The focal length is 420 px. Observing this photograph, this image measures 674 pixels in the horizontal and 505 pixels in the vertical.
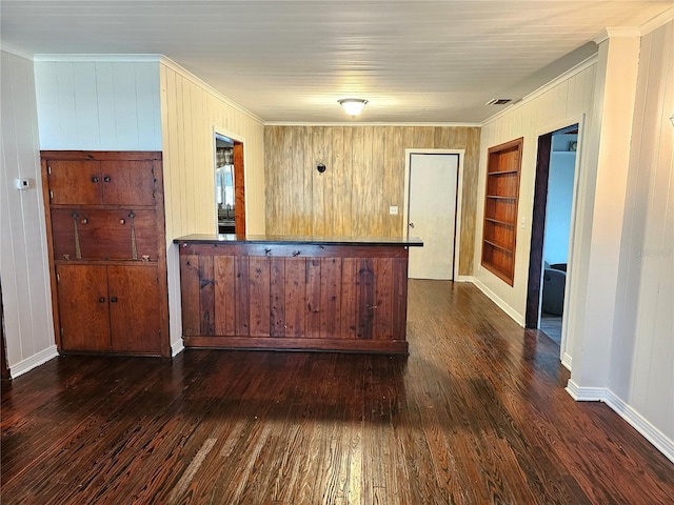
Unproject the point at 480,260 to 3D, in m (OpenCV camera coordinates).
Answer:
(2.12, 0.12, 6.16)

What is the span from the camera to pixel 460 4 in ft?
7.29

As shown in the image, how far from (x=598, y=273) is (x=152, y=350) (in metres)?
3.46

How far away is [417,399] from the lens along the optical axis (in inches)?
112

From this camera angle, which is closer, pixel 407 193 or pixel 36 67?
pixel 36 67

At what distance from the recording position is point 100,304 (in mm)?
3492

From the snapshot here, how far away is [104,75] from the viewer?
10.6ft

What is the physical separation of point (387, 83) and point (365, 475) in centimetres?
327

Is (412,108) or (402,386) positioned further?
(412,108)

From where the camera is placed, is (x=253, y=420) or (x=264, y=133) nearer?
(x=253, y=420)

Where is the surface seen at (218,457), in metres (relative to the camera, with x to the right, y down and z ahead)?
(-0.63, 1.08, 2.20)

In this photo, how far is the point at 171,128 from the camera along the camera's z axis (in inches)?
134

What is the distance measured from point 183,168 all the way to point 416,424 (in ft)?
9.17

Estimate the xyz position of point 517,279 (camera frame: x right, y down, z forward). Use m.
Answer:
(1.99, 0.30, 4.60)

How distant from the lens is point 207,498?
191 centimetres

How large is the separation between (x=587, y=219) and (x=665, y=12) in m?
1.22

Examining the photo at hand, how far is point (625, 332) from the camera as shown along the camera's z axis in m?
2.67

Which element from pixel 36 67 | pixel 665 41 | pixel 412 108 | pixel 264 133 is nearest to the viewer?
pixel 665 41

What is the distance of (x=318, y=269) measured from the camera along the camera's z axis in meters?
3.62

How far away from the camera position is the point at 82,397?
282cm

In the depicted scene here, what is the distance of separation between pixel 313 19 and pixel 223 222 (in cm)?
508

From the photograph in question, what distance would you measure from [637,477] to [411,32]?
109 inches

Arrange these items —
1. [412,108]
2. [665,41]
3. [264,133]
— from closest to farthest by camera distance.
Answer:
[665,41]
[412,108]
[264,133]
